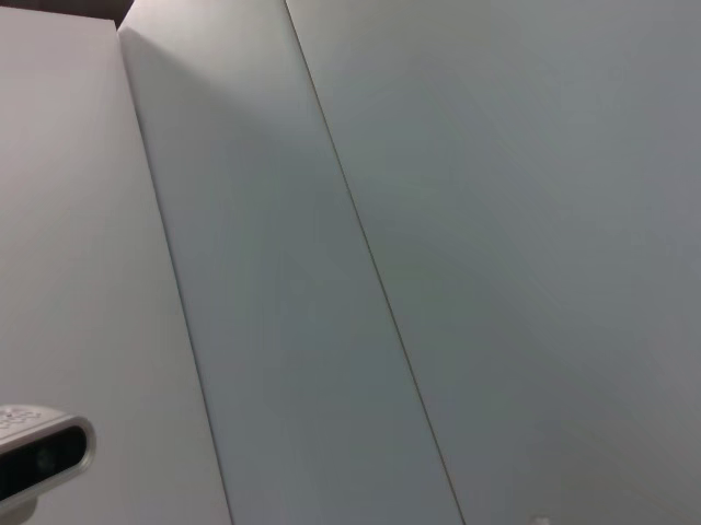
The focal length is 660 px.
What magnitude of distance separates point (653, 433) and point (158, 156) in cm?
78.9

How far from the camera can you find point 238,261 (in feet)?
2.811

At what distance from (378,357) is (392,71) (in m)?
0.284

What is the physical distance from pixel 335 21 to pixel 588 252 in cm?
37.8

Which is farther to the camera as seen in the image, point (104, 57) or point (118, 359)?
point (104, 57)

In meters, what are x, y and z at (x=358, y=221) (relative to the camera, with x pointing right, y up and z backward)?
(0.001, 0.044, -0.690)

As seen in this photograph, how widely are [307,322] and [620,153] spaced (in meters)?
0.398

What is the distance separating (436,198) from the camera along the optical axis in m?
0.610

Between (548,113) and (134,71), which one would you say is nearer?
(548,113)

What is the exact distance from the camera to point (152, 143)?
101.6cm

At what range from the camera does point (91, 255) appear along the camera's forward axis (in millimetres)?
898

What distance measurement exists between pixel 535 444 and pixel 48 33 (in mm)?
892

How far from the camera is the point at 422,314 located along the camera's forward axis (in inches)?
24.71

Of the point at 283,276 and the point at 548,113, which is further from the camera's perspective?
the point at 283,276

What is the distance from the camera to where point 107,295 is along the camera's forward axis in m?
0.891

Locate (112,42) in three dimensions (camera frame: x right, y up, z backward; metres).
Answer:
(-0.387, 0.351, -1.057)

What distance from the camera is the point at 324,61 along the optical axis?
72.3 cm

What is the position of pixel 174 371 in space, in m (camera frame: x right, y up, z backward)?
(-0.249, -0.146, -0.906)

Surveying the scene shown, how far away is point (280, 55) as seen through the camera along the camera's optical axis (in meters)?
0.779

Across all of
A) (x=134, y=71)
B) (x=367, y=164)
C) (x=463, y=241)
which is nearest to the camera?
(x=463, y=241)

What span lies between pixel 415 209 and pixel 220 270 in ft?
1.170

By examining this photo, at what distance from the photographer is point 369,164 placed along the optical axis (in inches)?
26.57

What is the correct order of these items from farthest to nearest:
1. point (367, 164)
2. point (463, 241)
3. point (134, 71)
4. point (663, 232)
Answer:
point (134, 71) → point (367, 164) → point (463, 241) → point (663, 232)
